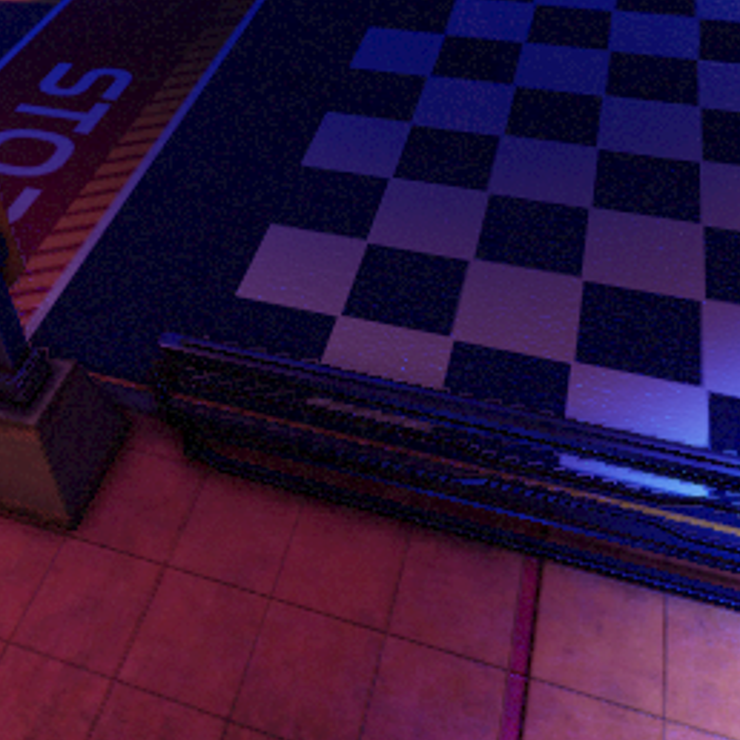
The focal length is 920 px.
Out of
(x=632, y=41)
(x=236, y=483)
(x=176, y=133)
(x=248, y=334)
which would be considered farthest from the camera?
(x=632, y=41)

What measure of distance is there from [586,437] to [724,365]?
8.68ft

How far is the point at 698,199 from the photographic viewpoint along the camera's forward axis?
27.7 ft

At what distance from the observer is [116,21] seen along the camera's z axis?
10688 mm

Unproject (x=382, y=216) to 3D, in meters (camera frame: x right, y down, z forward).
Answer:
(0.09, -1.43, 8.34)

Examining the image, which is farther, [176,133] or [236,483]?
[176,133]

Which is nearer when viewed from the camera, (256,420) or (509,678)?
(509,678)

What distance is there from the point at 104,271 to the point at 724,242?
210 inches

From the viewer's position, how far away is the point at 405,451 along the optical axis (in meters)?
6.80

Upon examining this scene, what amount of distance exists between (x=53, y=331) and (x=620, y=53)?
6.77m

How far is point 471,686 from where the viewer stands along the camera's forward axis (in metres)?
5.64

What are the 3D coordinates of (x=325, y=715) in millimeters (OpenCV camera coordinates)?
(-290, 1788, 5527)

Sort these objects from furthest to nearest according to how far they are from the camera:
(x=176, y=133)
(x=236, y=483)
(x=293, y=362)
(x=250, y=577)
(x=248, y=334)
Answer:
(x=176, y=133) → (x=248, y=334) → (x=236, y=483) → (x=250, y=577) → (x=293, y=362)

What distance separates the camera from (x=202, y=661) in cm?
568

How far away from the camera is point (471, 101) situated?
9.46m

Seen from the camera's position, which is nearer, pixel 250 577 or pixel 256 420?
pixel 250 577

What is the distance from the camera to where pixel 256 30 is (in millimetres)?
10479

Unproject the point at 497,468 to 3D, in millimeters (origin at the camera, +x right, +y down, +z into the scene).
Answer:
(825, 597, 6721)

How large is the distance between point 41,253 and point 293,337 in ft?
8.37

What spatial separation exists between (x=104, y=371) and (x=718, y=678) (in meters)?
4.50

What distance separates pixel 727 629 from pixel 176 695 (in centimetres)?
311

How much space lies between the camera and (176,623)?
5.81m

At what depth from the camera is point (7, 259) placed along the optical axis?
17.1ft
